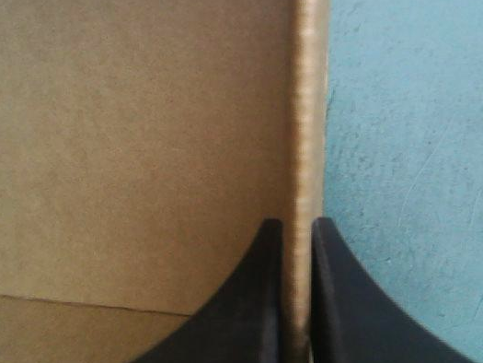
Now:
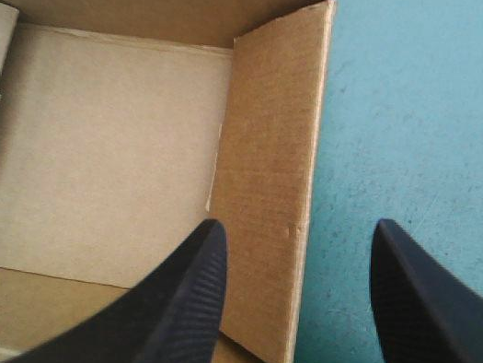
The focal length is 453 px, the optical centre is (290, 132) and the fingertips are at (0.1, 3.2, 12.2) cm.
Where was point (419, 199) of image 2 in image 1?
[436, 122]
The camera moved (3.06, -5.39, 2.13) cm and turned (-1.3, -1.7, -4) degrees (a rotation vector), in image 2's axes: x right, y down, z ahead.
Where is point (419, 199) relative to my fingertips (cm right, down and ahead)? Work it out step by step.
Match in image 1: (436, 122)
Lens distortion: small
Corrected for the turn = (436, 122) rotated by (1.3, 1.7, 4) degrees = (452, 122)
Disparity in y = 122 - 199 = -77 px
Pixels from centre = 122 - 132 = -10 px
Depth = (focal length * move down - pixels from centre * move ahead) / disparity = (453 * (-5.39) - (-10) * 2.13) / (-77) = (-2441.67 - (-21.3)) / (-77) = -2420.37 / (-77) = 31.4 cm
Right of the camera = (x - centre x) * depth / focal length = (419 - 290) * 31.4 / 453 = 8.9 cm
Down from the camera = (y - centre y) * depth / focal length = (199 - 132) * 31.4 / 453 = 4.6 cm
Offset = (right, down, depth) - fingertips = (8.9, 4.6, 31.4) - (0.1, 3.2, 12.2) = (8.8, 1.4, 19.2) cm
Would the fingertips close on that exact spot? no
